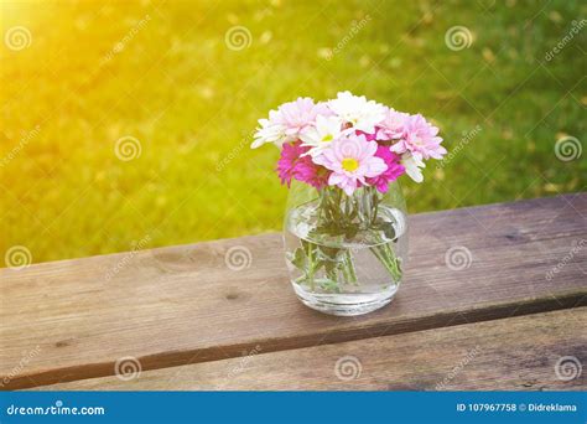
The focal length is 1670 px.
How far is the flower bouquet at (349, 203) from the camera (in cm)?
118.1
